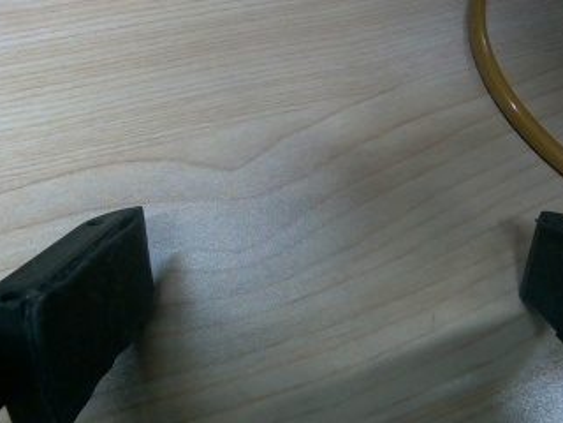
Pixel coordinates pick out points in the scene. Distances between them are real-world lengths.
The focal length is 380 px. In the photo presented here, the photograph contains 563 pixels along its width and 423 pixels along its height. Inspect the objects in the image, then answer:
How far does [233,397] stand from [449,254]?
0.068m

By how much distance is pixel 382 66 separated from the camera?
134 mm

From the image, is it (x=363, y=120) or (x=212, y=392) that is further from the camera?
(x=363, y=120)

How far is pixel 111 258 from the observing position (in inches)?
2.95

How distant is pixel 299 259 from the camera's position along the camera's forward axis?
0.105m

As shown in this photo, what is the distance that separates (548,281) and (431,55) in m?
0.094

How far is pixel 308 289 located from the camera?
0.102m

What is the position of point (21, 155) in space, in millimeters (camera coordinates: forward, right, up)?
(124, -82, 18)

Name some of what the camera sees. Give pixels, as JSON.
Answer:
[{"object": "yellow base ring", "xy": [542, 150]}]

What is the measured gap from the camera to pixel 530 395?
0.290 feet

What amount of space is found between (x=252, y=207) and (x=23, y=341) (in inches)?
2.60

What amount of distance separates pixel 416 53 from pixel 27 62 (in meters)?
0.141

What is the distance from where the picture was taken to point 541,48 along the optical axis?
0.135 metres

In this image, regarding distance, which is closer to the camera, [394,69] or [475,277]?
[475,277]

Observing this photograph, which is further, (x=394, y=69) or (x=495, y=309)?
(x=394, y=69)

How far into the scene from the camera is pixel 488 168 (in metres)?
0.115

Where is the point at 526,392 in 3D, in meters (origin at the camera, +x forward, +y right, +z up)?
(0.089, 0.059, -0.044)

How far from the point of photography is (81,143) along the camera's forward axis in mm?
125
